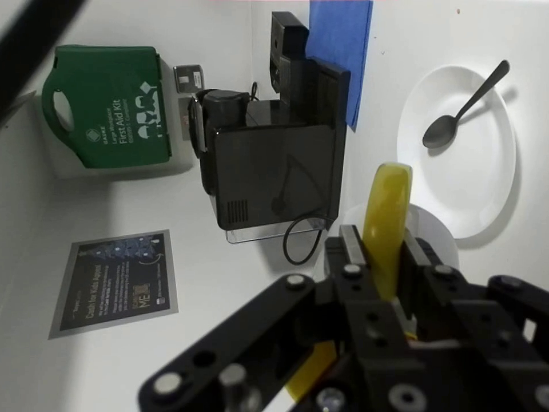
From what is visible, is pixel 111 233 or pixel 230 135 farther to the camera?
pixel 111 233

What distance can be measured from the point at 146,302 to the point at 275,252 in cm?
31.3

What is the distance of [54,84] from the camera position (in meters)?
1.091

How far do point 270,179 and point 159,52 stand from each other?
731mm

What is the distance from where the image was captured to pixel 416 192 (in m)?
0.492

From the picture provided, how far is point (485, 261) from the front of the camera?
40.8 centimetres

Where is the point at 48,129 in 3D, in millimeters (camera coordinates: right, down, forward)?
(-655, -224, 1185)

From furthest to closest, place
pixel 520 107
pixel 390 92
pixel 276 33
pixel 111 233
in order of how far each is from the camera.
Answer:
pixel 111 233 > pixel 276 33 > pixel 390 92 > pixel 520 107

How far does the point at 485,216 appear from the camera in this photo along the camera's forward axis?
1.256 feet

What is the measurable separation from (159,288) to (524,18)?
78.1 cm

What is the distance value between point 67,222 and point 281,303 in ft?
3.621

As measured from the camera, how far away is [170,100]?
1262 mm

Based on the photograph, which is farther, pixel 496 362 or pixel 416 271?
pixel 416 271

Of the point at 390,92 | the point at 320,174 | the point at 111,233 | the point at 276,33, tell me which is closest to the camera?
the point at 390,92

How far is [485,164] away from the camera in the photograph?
15.22 inches

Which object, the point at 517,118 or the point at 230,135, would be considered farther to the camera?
the point at 230,135

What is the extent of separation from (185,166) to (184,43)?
396mm

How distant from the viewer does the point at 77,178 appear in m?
1.293

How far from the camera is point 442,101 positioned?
1.428 feet

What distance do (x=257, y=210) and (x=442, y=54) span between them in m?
0.400

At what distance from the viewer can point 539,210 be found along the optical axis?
0.337 m

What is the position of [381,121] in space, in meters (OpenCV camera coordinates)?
(0.160, -0.126, 0.574)

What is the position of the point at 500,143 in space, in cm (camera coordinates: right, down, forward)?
(21.8, -6.0, 36.5)
